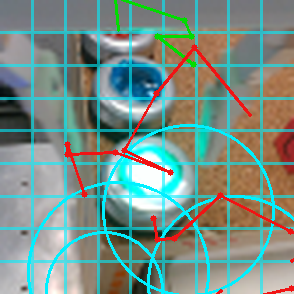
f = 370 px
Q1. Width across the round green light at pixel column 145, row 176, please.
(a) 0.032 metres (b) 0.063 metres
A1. b

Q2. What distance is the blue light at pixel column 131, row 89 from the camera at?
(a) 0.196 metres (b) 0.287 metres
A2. b

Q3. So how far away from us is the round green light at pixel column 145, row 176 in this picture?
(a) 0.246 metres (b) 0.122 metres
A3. a

